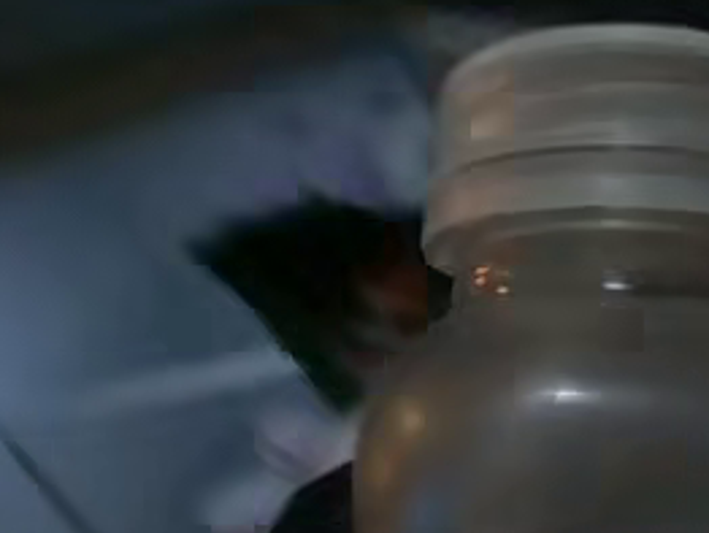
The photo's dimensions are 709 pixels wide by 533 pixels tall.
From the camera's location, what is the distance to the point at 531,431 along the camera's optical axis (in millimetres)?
74

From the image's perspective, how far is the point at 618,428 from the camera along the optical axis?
2.85 inches

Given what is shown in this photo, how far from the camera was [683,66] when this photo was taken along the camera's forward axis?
8.0cm

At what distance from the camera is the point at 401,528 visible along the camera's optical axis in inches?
3.11

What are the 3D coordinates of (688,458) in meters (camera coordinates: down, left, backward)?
(0.013, -0.023, -0.072)

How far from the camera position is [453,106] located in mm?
89

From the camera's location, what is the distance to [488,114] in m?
0.084

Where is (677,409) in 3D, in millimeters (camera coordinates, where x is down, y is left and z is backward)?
(10, -22, -73)

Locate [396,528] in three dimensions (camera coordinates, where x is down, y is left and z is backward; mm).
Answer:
(19, -3, -79)

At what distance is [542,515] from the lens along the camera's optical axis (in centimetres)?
7.3

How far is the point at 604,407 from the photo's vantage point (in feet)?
0.240

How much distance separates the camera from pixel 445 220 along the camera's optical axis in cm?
8.6
